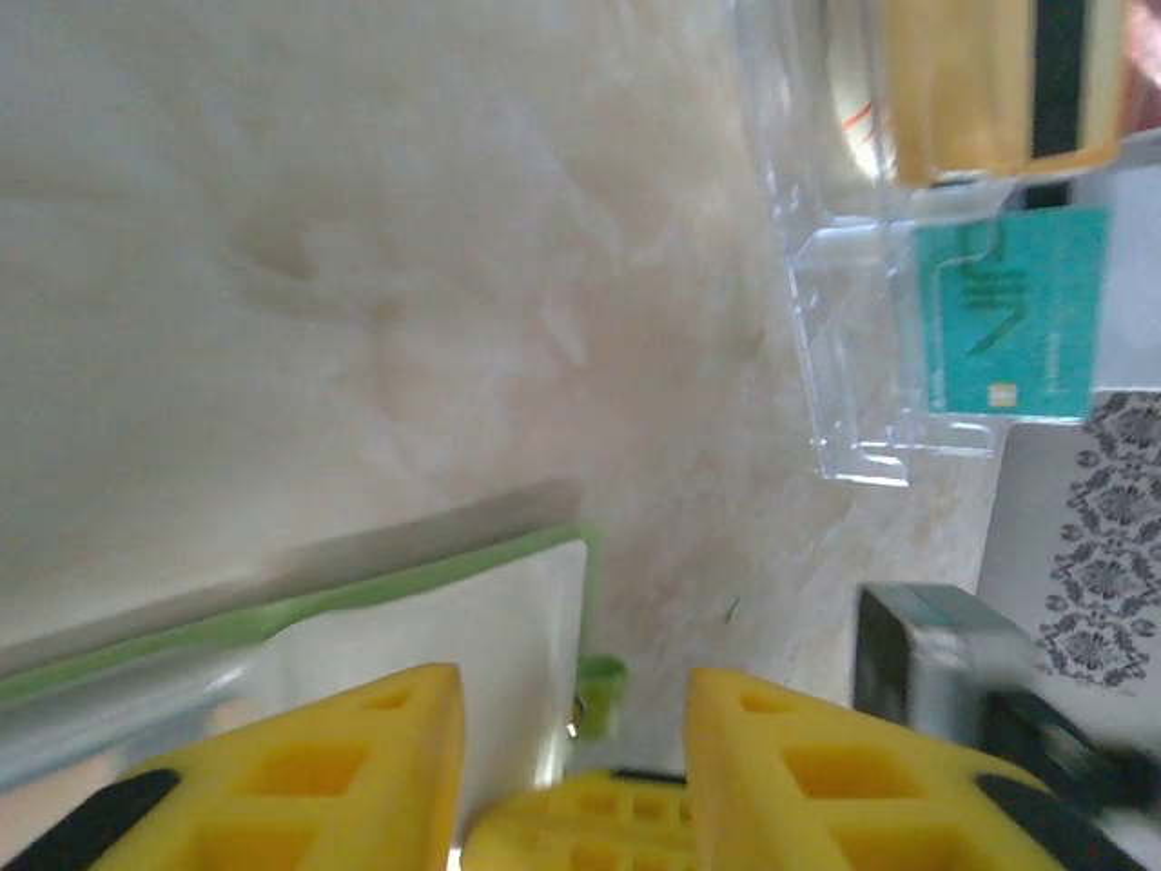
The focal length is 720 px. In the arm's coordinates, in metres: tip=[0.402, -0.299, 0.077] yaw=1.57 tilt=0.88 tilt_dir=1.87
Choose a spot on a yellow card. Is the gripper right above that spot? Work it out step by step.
Yellow card: at (991, 82)
Spot straight below the gripper: (336, 579)
Offset right in the picture ≈ 0.171 m
Offset up in the picture ≈ 0.107 m
Picture right, in the arm's axes = (cos(yaw), sin(yaw)) = (cos(1.57), sin(1.57)) = (0.001, 1.000)
Picture up, in the arm's axes = (-sin(yaw), cos(yaw)) = (-1.000, 0.001)
Move = offset right × picture right + offset up × picture up = 0.171 × (0.001, 1.000) + 0.107 × (-1.000, 0.001) = (-0.107, 0.171) m
Goal = tip + move = (0.402, -0.299) + (-0.107, 0.171) = (0.295, -0.128) m
Distance to move = √((-0.107)² + 0.171²) = 0.202 m
Lined up (within 0.02 m)? 0.202 ≥ 0.02, so no
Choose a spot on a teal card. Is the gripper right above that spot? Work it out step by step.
Teal card: at (1007, 309)
Spot straight below the gripper: (336, 579)
Offset right in the picture ≈ 0.222 m
Offset up in the picture ≈ 0.044 m
Picture right, in the arm's axes = (cos(yaw), sin(yaw)) = (cos(1.57), sin(1.57)) = (0.001, 1.000)
Picture up, in the arm's axes = (-sin(yaw), cos(yaw)) = (-1.000, 0.001)
Move = offset right × picture right + offset up × picture up = 0.222 × (0.001, 1.000) + 0.044 × (-1.000, 0.001) = (-0.044, 0.222) m
Goal = tip + move = (0.402, -0.299) + (-0.044, 0.222) = (0.358, -0.077) m
Distance to move = √((-0.044)² + 0.222²) = 0.226 m
Lined up (within 0.02 m)? 0.226 ≥ 0.02, so no
